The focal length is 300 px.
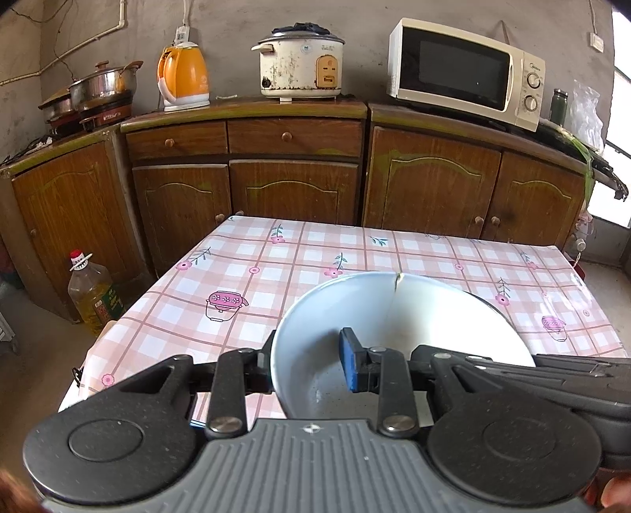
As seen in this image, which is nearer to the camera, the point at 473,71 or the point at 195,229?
the point at 473,71

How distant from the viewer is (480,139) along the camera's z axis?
2.031ft

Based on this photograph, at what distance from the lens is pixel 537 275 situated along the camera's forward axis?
1.718 ft

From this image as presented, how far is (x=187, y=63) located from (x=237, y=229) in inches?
24.28

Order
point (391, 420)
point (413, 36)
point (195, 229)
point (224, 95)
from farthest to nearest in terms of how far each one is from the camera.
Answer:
point (224, 95) > point (195, 229) > point (413, 36) > point (391, 420)

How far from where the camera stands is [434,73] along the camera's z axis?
0.606m

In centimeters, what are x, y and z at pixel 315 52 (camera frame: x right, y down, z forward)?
(0.7, -61.8, 67.5)

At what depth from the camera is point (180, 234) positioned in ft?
3.009

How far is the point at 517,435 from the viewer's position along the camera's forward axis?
0.045 metres

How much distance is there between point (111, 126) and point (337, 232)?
797 mm

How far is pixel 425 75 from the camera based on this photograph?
61.6cm

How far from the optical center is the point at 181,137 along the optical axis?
727 mm

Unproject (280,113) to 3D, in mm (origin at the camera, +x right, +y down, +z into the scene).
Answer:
(-84, -398, 673)

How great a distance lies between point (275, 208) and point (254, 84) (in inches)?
24.63

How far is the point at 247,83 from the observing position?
1.017m

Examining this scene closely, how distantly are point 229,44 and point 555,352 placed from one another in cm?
142.1

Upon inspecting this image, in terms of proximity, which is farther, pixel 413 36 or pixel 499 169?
pixel 499 169

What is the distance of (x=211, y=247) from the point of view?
1.826 feet

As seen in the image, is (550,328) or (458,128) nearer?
(550,328)

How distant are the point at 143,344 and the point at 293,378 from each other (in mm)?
327

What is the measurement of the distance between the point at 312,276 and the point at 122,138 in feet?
2.570

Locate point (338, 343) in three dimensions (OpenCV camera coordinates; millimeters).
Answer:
(14, 40, 154)

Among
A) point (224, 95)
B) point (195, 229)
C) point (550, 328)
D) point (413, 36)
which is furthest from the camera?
point (224, 95)
